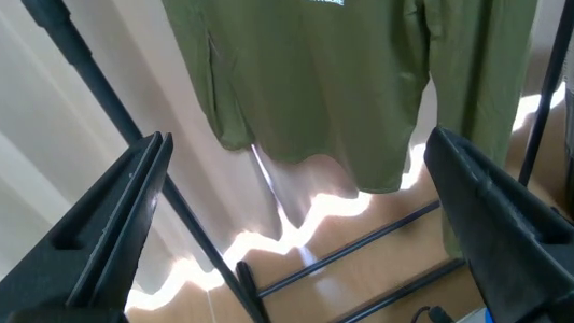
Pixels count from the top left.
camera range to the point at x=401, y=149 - 532 millimeters
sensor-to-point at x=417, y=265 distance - 919 millimeters
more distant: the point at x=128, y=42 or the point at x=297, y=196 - the point at x=297, y=196
